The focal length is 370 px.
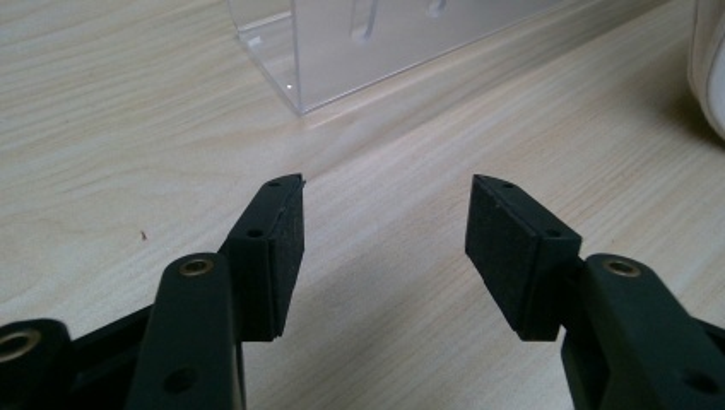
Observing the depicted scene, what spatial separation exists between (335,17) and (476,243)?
92mm

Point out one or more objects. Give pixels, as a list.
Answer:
- clear plastic stand [359,46]

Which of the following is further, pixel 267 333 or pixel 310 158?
pixel 310 158

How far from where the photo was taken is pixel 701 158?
17.2 cm

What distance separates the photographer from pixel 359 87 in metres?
0.170

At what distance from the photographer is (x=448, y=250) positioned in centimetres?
13.7

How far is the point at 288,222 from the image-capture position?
0.086 m

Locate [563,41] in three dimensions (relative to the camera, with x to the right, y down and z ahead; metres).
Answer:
(0.112, -0.092, 0.206)

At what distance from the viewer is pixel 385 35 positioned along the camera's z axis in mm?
152

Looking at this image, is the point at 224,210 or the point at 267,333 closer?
the point at 267,333

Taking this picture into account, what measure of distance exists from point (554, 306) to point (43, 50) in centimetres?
22.7

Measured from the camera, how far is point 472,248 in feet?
0.324

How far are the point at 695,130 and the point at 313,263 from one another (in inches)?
7.69

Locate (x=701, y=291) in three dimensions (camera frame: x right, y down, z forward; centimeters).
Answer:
(12.7, 3.2, 13.8)

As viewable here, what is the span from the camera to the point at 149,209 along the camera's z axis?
0.135 m

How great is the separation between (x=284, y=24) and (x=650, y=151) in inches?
7.39

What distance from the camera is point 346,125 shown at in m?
0.162

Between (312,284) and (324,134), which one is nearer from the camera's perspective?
(312,284)
